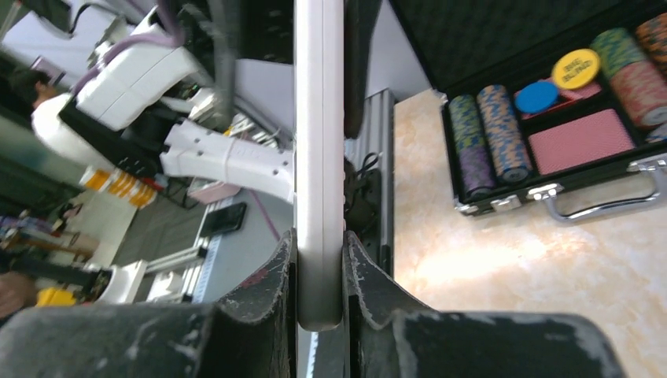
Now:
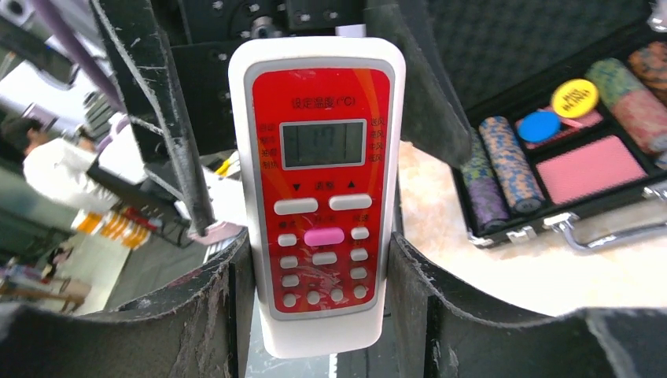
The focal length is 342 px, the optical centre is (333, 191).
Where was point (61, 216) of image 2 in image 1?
[71, 171]
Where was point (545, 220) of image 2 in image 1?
[530, 190]
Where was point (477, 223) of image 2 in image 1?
[464, 190]
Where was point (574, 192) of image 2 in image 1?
[563, 164]
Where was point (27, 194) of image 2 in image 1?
[37, 148]
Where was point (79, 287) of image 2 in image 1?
[88, 241]
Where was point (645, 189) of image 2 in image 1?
[631, 163]
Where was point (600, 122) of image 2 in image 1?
[597, 94]
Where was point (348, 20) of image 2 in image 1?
out of view
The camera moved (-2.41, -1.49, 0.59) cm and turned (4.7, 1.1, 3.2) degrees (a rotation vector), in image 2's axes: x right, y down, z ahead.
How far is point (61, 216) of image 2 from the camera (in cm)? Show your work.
In image 1: (71, 171)
Lens distortion: small
Without the rotation = (71, 171) rotated by (-4.7, -1.1, -3.2) degrees = (60, 214)
Disparity in y = 214 - 216 = -2 px, too small to triangulate
Depth by eye ≈ 415.6 cm
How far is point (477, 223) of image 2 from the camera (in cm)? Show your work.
In image 1: (464, 190)
Lens distortion: small
Without the rotation = (464, 190) rotated by (-4.7, -1.1, -3.2) degrees = (457, 211)
Disparity in x = 457 - 477 = -20 px
Pixels from centre = 457 - 333 = 124 px
Depth = (focal length * move right - pixels from centre * move ahead) / disparity = (342 * (-2.41) - 124 * 0.59) / (-20) = (-824.22 - 73.16) / (-20) = -897.38 / (-20) = 44.9 cm
